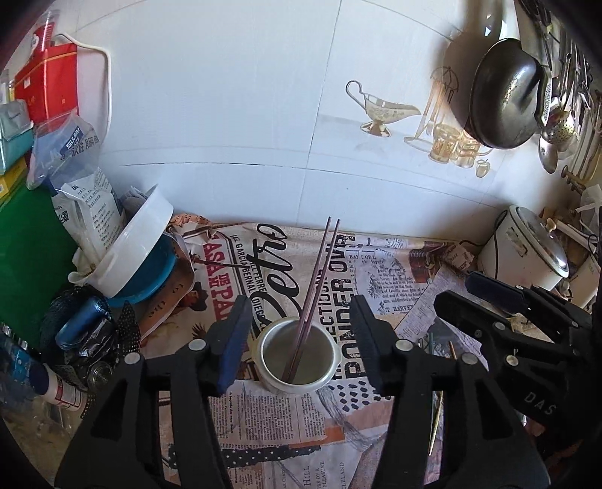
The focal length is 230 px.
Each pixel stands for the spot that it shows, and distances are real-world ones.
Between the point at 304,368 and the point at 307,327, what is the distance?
0.056 meters

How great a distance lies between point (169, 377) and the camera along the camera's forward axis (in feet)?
0.203

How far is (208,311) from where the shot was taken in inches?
13.45

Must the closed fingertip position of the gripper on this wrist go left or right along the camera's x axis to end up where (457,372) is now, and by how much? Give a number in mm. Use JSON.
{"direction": "right", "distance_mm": 56}

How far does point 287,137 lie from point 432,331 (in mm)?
432

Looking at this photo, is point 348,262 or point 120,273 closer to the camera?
point 120,273

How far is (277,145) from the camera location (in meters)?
0.334

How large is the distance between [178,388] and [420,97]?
1.395 ft

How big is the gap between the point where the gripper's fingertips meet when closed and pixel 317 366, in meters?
0.157

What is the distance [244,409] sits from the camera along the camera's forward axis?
0.243 m

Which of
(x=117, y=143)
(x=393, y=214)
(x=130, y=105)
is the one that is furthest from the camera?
(x=393, y=214)

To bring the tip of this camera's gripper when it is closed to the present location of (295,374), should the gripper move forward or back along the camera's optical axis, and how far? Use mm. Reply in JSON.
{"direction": "forward", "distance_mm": 125}

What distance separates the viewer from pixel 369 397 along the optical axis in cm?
27.7

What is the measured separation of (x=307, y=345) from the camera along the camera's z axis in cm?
25.8

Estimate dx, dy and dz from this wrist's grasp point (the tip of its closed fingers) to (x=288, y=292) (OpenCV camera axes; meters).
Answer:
(-0.023, 0.052, 0.265)

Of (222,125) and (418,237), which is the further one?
(418,237)

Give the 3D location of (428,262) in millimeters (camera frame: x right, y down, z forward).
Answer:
(313, 50, 510)

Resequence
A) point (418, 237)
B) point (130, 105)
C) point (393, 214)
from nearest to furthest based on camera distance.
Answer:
point (130, 105) < point (393, 214) < point (418, 237)

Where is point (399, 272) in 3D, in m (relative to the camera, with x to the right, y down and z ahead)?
(0.214, 0.066, 0.473)

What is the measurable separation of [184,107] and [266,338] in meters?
0.336

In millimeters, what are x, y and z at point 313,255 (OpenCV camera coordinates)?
(24, 26, 467)

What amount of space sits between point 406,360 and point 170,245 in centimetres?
36.3

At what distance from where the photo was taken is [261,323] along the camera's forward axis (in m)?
0.345

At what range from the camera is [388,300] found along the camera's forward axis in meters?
0.414

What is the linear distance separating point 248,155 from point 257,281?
0.704 feet

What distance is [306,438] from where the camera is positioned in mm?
224

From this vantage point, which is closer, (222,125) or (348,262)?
(222,125)
